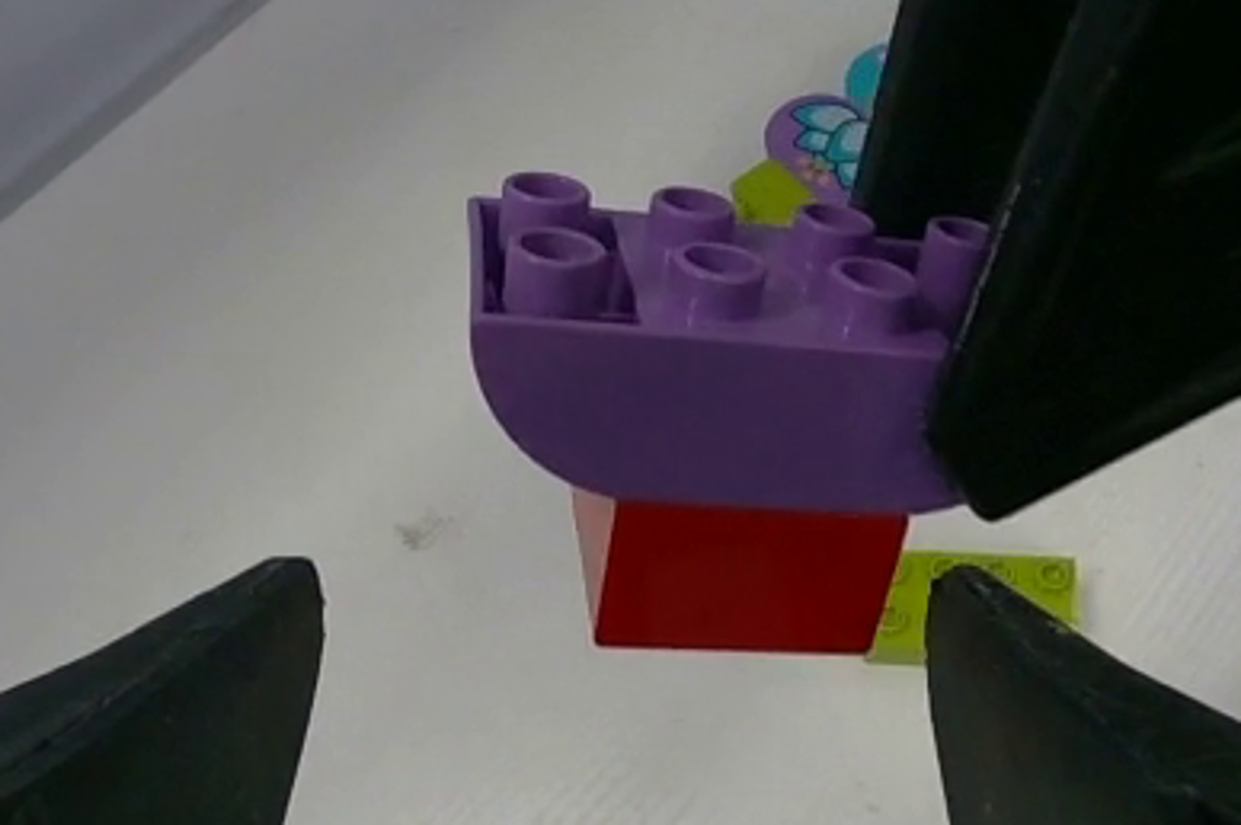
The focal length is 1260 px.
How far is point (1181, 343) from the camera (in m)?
0.113
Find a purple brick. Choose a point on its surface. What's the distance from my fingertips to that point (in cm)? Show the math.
Where the fingertips would meet: at (612, 590), depth ≈ 14.9 cm
Purple brick: at (676, 350), depth ≈ 11.5 cm
Forward = object depth - fingertip depth = 11.5 - 14.9 = -3.4 cm
Right of the fingertips ≈ 0.7 cm
Down from the fingertips ≈ -2.6 cm
Total distance = √(forward² + right² + down²) = √((-3.4)² + 0.7² + (-2.6)²) = 4.3 cm
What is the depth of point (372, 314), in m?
0.483
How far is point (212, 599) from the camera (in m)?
0.128
